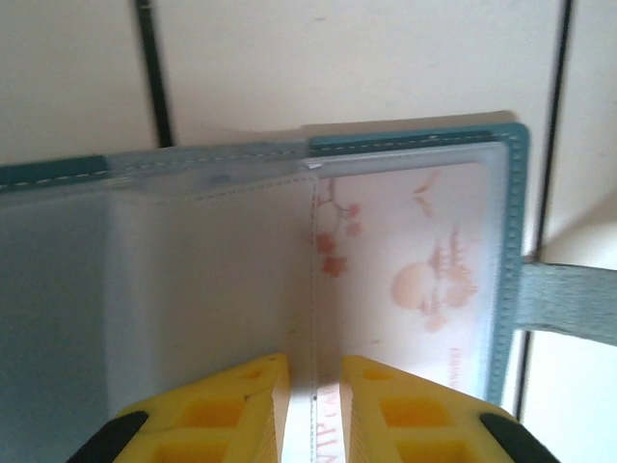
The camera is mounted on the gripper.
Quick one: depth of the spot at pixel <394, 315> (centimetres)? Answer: 10.2 cm
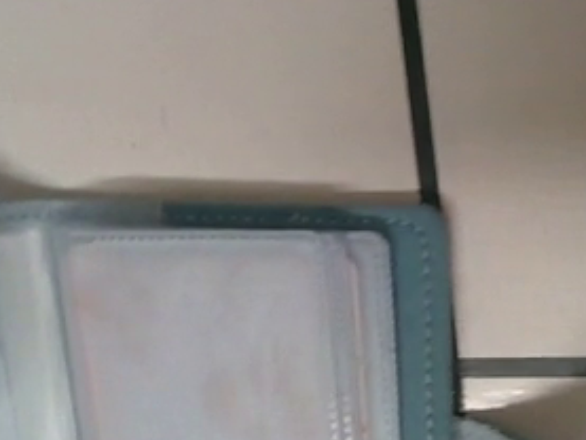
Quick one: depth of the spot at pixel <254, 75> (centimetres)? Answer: 15.9 cm
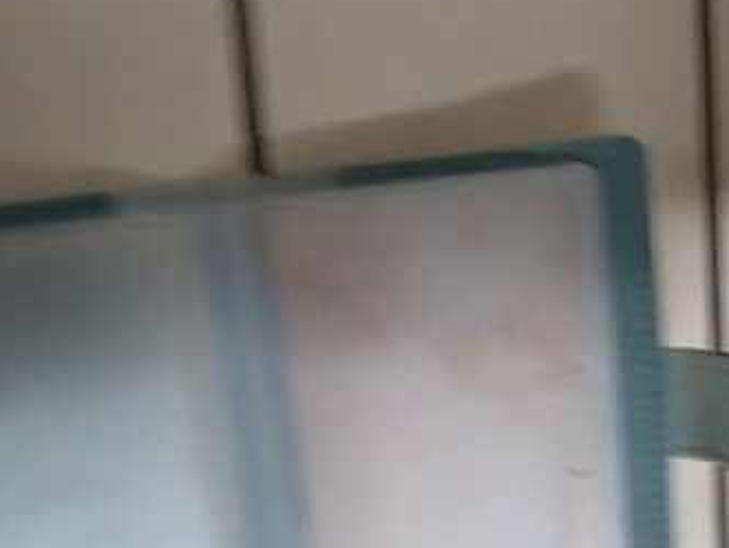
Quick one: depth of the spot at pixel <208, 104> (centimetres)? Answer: 16.7 cm
